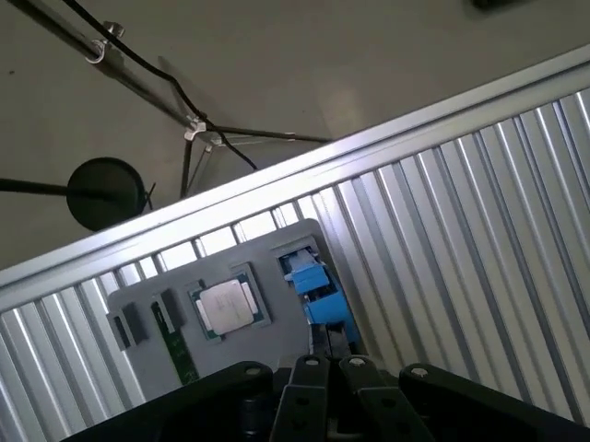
Input: Can you tell how far point x=544, y=152 is from the camera? Tell me briefly.
Output: About 34.1 cm from the camera.
Input: As seen in the photo, which lies farther from the camera: the square silver processor chip at x=228, y=307 or point x=396, y=14? Answer in a sentence.
Output: Point x=396, y=14, it's more distant.
Input: how far point x=452, y=171 from the square silver processor chip at x=228, y=307
Tell me briefly.
Output: Around 24.1 cm, point to point.
Input: How far from the camera would you say point x=452, y=171 is? Answer in a sentence.
Output: That's 34.5 cm.
Input: Is point x=230, y=56 nearer to the point the photo was taken from than point x=305, y=391? (Y/N)
Output: N
Input: How far would I have to move to get from point x=136, y=125 to point x=230, y=56 in a straight line? Tell me briefly.
Output: 36.2 cm or so.
Input: What's the camera depth reading for point x=136, y=125? Tell me briefly.
Output: Estimated at 112.9 cm.
Input: How far is point x=504, y=261 from where the picture was taken? Tell me briefly.
Output: Looks like 33.9 cm.
